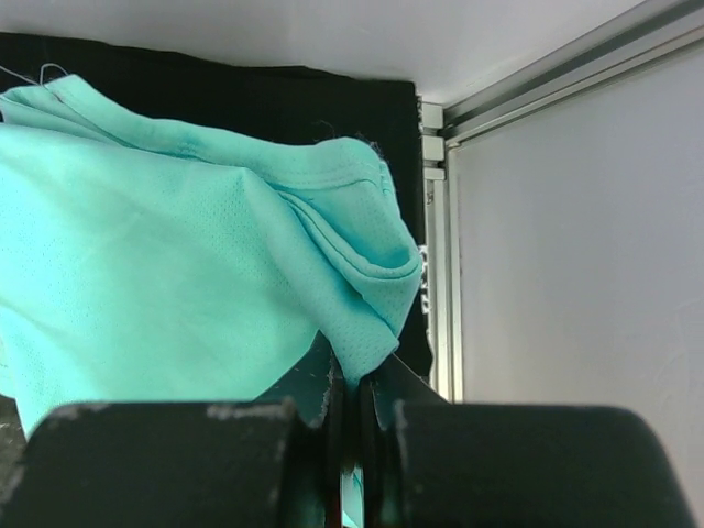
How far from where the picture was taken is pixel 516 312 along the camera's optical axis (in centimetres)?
36.0

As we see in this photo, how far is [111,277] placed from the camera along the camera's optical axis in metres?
0.174

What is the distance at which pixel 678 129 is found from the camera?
24.2 cm

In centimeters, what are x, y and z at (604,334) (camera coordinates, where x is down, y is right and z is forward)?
(4.5, 16.8, 28.9)

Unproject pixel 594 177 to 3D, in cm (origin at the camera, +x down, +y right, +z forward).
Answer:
(-6.2, 16.2, 29.0)

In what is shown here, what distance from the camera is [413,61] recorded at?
309 mm

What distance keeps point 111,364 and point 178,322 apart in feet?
0.103

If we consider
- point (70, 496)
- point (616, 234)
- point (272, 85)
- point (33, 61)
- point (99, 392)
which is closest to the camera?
point (70, 496)

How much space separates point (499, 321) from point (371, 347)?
0.296m

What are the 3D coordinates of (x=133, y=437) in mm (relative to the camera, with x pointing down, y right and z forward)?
(13, -17, 33)

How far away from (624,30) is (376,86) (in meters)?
0.164

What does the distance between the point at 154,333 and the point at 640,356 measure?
0.912 ft

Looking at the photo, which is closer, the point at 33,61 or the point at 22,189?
the point at 22,189

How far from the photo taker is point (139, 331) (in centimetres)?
17.5

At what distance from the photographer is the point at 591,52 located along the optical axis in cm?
27.3

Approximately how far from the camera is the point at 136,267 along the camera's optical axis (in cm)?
17.4

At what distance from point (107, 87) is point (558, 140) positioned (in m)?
0.304

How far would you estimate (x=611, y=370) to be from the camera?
0.937 ft

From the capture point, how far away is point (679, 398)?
24.8 cm

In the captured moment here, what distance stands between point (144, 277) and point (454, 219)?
0.302 meters

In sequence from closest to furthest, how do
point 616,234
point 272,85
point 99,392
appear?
point 99,392 < point 616,234 < point 272,85

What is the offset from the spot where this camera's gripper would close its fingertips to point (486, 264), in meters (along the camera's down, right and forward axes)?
(-0.023, 0.119, 0.238)

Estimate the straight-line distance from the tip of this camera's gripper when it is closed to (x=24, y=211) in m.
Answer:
0.141

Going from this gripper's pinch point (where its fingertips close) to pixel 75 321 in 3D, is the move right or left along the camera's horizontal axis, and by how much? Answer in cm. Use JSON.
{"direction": "left", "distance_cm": 11.2}

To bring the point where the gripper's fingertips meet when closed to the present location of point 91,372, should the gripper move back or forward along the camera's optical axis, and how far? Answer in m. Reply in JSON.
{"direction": "forward", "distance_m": 0.023}

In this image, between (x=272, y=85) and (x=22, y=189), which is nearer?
(x=22, y=189)

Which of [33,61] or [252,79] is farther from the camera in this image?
[252,79]
